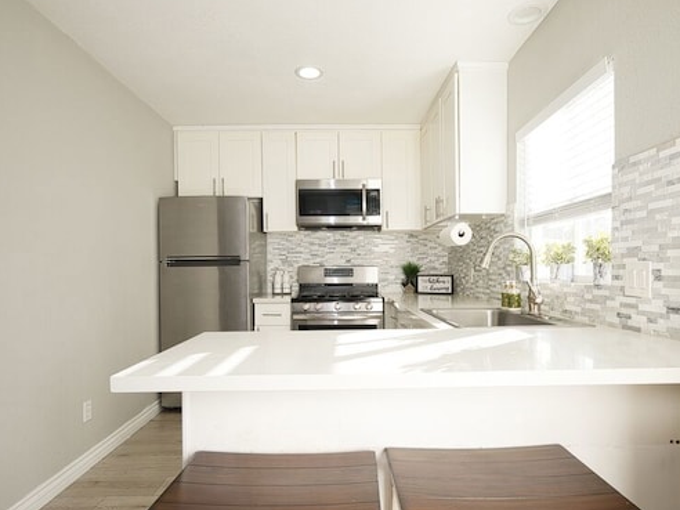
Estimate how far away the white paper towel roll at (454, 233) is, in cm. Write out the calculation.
Endpoints: (439, 234), (472, 233)
Physical size ≈ 18.3 cm
Apparent size = √((472 - 439)² + (234 - 233)²) = 33 px
Focal length ≈ 450 px
Depth = focal length · physical size / apparent size = 450 · 18.3 / 33 = 249.5 cm
